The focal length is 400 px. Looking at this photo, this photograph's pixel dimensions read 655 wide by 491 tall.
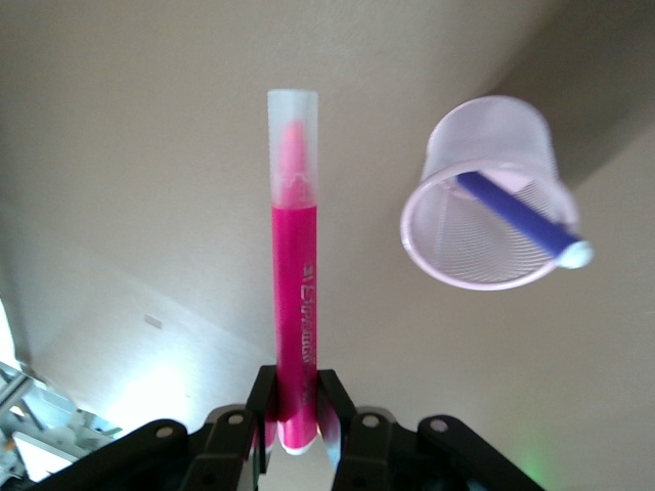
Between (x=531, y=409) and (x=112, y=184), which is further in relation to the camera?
(x=531, y=409)

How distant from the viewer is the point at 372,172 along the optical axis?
1.080 ft

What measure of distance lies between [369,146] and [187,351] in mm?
512

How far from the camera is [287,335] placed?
0.445ft

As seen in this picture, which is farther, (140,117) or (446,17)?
(140,117)

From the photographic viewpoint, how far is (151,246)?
0.495 meters

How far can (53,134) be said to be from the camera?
0.415 metres

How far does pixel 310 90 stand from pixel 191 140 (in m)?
0.132

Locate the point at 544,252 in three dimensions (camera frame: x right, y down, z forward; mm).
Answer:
(109, 3, 200)

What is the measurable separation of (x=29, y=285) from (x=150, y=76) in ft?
1.821

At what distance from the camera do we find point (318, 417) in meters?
0.148

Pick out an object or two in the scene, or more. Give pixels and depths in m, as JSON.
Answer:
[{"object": "purple pen", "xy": [516, 218], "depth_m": 0.209}, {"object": "magenta pen", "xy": [295, 296], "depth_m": 0.131}]

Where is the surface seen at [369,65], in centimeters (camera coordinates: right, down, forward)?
(2.8, -12.6, 27.3)

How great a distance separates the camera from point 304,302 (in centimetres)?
13.2

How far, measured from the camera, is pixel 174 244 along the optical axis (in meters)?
0.479

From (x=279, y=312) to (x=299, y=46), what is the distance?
21.9cm

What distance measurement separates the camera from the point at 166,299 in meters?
0.571

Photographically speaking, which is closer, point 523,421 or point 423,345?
point 423,345
